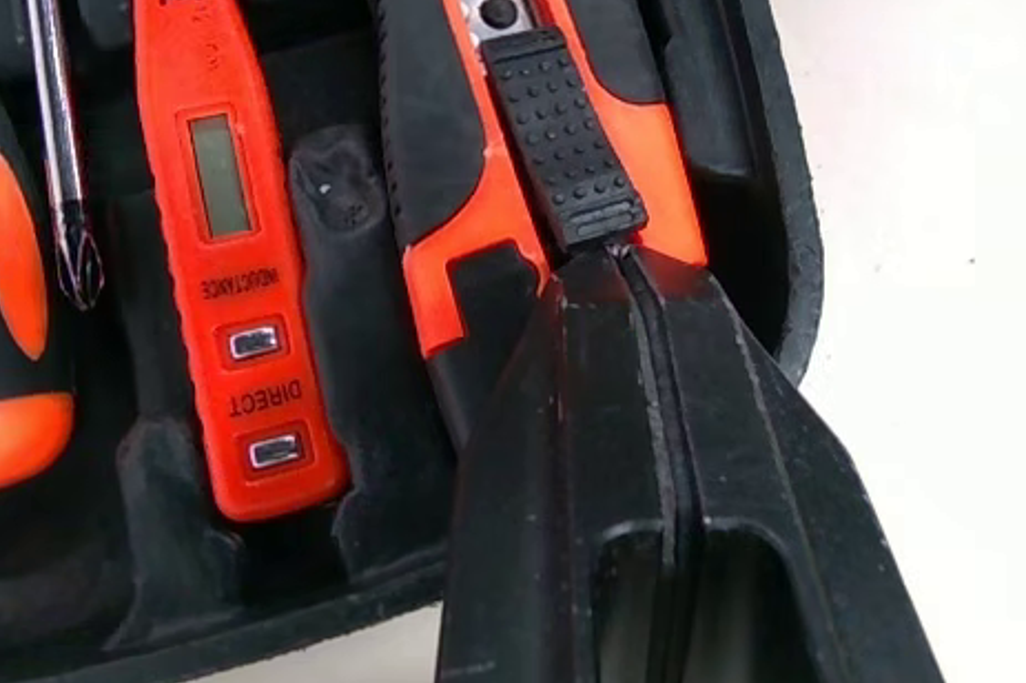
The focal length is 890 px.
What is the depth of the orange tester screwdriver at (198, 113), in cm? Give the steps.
True size ≈ 1.6 cm
Edge pixels: (142, 125), (268, 99)
Size in the image = √((268 - 142)² + (125 - 99)²) = 129 px
Depth = focal length × true size / size in the image = 890 × 1.6 / 129 = 11.0 cm
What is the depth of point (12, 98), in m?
0.126
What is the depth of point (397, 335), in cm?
11.0
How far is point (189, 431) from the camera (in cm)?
10.9
